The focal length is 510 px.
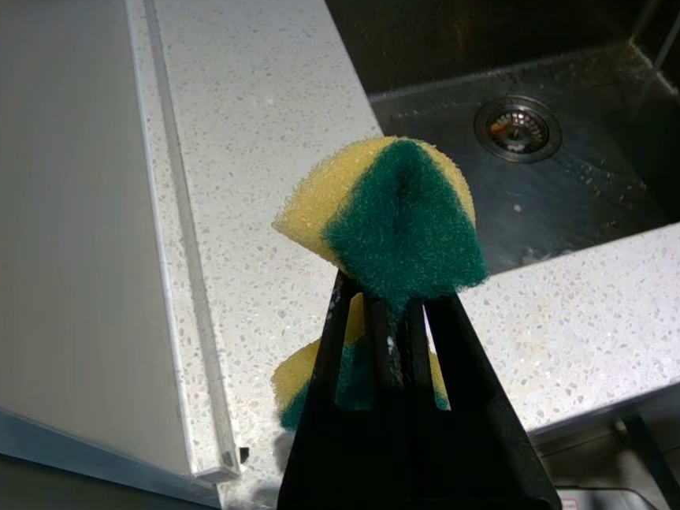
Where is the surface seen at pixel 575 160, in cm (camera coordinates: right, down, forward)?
(31.2, -12.5, 67.9)

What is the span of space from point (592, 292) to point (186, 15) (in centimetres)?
43.0

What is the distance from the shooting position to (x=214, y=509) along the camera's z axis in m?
0.282

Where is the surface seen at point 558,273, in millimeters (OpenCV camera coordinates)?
(143, 12, 333)

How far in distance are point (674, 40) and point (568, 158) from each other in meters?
0.242

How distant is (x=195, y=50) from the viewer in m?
0.467

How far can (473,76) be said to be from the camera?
2.429ft

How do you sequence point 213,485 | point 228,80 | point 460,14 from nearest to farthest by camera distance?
point 213,485 < point 228,80 < point 460,14

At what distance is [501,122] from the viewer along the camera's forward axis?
2.333 ft

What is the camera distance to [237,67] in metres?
0.455

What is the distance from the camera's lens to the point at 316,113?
0.425 meters

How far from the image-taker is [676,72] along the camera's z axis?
0.726 metres

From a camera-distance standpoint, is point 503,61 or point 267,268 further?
point 503,61

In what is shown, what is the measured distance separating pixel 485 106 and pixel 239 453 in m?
0.602

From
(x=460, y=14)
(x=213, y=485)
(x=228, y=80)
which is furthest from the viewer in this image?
(x=460, y=14)

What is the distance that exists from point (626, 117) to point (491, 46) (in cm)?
21.3

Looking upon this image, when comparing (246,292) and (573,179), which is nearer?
(246,292)

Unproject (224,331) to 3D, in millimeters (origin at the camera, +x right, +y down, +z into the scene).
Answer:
(-73, 48, 322)

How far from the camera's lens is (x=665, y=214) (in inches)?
24.80

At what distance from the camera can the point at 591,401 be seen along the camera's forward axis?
0.291m

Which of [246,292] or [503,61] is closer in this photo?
[246,292]

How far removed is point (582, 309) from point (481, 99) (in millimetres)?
484

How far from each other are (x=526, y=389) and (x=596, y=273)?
0.314ft
